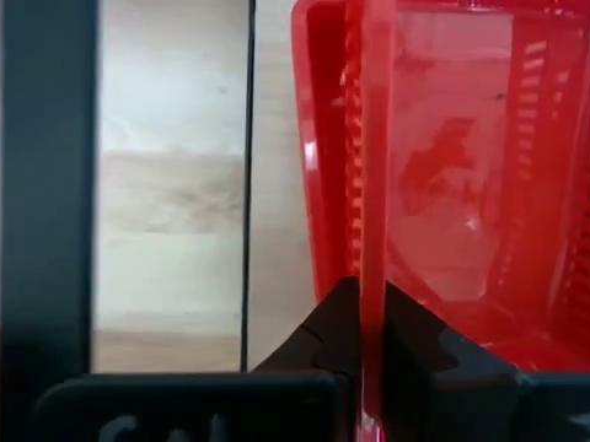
Would you say the top red basket at (x=481, y=184) lies more than 4 inches from where the camera is? -> yep
Using depth, how far is the top red basket at (x=481, y=184) from the surface at (x=49, y=381) (inches)? Digits only. -> 9.9
Work out whether the surface at (x=272, y=60) or the surface at (x=236, y=112) is the more distant one. -> surface at (x=236, y=112)
